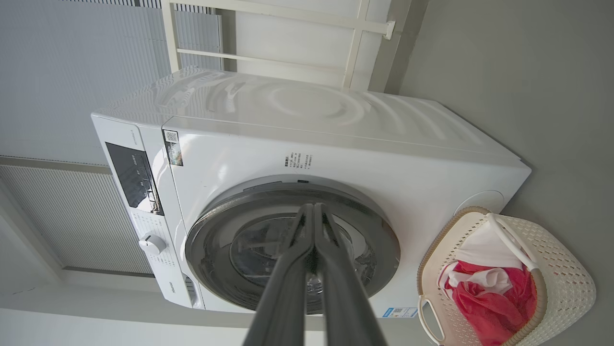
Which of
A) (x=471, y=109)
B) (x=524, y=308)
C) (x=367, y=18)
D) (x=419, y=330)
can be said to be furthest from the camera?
(x=367, y=18)

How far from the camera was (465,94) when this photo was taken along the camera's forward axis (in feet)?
2.223

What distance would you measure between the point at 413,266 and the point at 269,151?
474 mm

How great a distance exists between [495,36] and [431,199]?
19.32 inches

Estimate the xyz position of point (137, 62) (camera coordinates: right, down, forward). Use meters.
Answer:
(-0.761, -0.590, 1.048)

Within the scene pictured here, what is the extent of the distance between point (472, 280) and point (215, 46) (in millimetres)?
1358

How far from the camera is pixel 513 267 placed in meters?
0.434

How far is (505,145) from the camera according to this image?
1.740ft

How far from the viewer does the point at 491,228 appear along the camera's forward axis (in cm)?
47.3

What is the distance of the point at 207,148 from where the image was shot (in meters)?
0.414

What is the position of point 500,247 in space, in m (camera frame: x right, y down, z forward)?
(0.398, 0.113, 0.466)

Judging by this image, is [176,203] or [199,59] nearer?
[176,203]

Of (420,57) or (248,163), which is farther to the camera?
(420,57)

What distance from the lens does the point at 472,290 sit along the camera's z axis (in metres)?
0.432

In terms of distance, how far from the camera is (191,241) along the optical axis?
48.8 centimetres

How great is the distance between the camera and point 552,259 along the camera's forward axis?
0.332 m

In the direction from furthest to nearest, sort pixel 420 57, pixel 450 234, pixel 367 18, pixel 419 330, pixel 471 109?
pixel 367 18
pixel 420 57
pixel 419 330
pixel 471 109
pixel 450 234

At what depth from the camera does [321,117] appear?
52.7cm

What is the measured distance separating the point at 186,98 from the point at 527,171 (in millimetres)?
719

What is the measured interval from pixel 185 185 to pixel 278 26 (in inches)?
41.69

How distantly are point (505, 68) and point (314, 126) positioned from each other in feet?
1.657

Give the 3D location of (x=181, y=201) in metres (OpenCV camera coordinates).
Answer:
(-0.255, 0.019, 0.482)

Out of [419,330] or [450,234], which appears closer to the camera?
[450,234]
